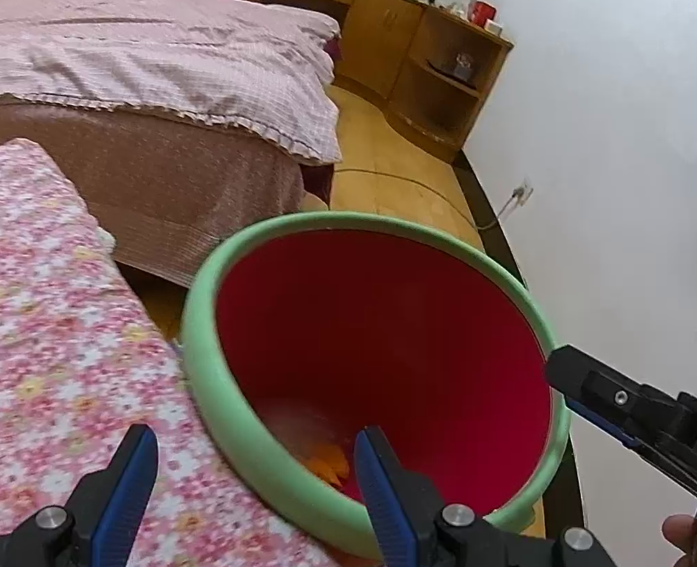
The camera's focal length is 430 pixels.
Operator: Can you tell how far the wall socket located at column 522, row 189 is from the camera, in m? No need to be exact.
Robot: The wall socket located at column 522, row 189 sits about 1.60 metres away.
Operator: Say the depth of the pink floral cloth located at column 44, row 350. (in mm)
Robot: Close to 164 millimetres.
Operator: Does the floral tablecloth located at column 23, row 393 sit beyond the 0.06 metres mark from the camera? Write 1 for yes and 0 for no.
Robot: 1
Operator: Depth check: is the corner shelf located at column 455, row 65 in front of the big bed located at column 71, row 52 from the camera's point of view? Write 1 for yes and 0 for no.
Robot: 0
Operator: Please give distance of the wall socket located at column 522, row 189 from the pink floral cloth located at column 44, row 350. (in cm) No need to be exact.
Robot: Around 172 centimetres, point to point.
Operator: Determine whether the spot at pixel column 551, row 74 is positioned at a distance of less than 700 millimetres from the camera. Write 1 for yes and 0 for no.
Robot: 0
